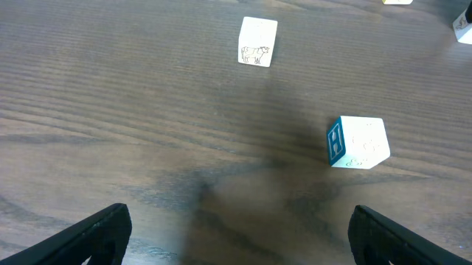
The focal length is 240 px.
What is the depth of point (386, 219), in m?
0.078
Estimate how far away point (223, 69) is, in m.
0.225
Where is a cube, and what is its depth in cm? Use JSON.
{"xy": [356, 135], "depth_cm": 16.5}
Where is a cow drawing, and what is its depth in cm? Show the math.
Position in the image: (249, 52)
Edge pixels: (241, 55), (262, 55)
Apparent span = 262 - 241 = 21 px
Real span ≈ 2.0 cm
Distance = focal length · real span / apparent span = 240 · 2.0 / 21 = 22.9 cm
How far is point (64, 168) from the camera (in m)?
0.183
